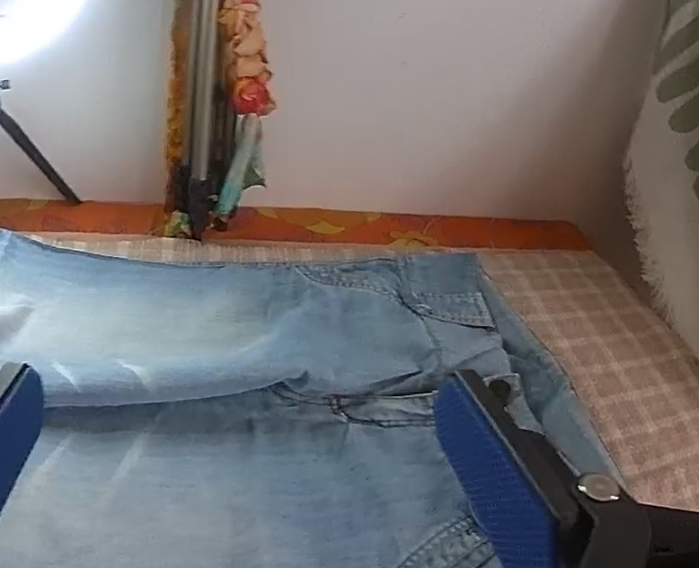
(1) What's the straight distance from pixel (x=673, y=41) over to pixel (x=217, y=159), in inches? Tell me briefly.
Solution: The distance of pixel (x=673, y=41) from pixel (x=217, y=159) is about 22.7in.
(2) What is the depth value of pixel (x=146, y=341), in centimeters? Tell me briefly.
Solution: Pixel (x=146, y=341) lies at roughly 43.7cm from the camera.
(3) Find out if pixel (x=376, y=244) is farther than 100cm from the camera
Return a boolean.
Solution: False
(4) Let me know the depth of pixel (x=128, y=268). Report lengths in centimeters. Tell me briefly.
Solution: Pixel (x=128, y=268) lies at roughly 50.4cm from the camera.
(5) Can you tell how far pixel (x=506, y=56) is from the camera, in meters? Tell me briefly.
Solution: Pixel (x=506, y=56) has a depth from the camera of 0.594m.
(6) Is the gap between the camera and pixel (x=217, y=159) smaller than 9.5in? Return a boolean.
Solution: False
